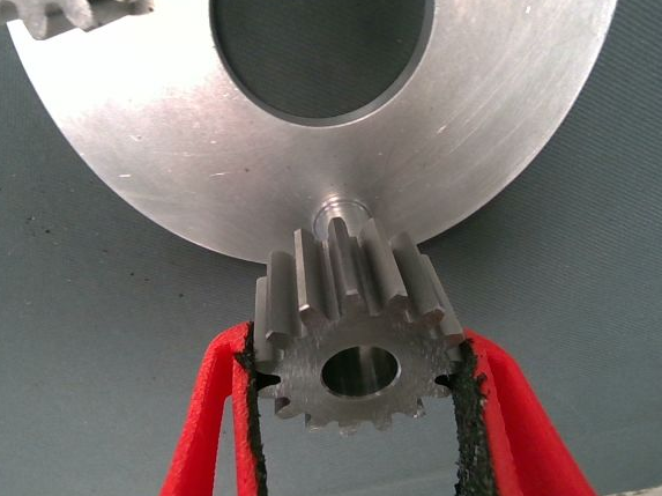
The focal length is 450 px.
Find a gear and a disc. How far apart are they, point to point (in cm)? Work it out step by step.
Gear: pixel (356, 333), depth ≈ 8.0 cm
Disc: pixel (230, 171), depth ≈ 11.5 cm
Difference in the image plane ≈ 4.4 cm
Depth difference = 11.5 - 8.0 = 3.5 cm
Straight-line distance = sqrt(difference in the image plane^2 + depth difference^2) = sqrt(4.4^2 + 3.5^2) = 5.6 cm
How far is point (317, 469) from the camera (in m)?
0.201
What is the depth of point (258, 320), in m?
0.089
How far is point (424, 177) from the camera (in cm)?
12.1
